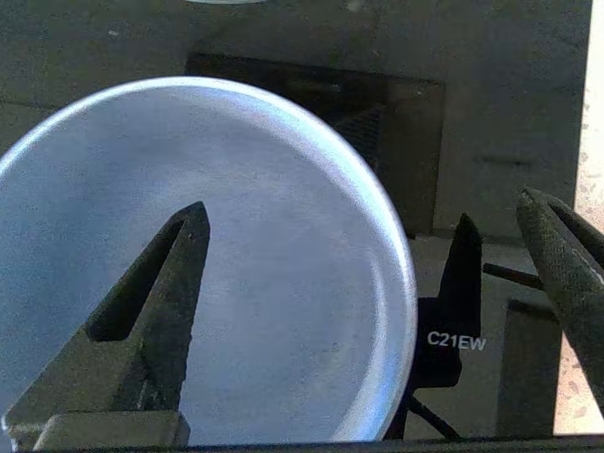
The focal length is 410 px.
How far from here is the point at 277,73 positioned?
0.529 ft

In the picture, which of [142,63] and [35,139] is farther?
[142,63]

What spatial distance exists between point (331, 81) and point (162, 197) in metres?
0.08

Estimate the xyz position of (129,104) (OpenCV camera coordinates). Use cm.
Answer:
(-4.7, -3.3, 11.7)

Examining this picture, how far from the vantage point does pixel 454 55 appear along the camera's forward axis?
15.3 centimetres

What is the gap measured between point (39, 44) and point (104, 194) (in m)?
0.08

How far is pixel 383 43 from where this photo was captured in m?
0.16

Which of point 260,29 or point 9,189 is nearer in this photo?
point 9,189

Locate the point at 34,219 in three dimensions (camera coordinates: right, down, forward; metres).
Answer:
(-0.079, -0.002, 0.126)

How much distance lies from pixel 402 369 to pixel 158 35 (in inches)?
5.95

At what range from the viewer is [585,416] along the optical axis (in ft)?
0.45

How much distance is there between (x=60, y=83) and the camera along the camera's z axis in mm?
169

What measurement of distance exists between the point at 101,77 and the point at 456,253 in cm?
15.1

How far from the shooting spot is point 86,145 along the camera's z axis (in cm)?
12.3

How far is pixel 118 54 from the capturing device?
0.17 m

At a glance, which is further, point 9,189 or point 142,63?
point 142,63

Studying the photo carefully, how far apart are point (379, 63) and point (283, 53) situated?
3.7 cm

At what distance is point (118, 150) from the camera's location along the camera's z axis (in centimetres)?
13.0

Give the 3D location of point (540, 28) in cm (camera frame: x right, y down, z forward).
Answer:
(9.1, -7.6, 15.2)

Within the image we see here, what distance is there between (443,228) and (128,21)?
0.474 ft

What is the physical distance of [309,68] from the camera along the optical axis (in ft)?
0.53
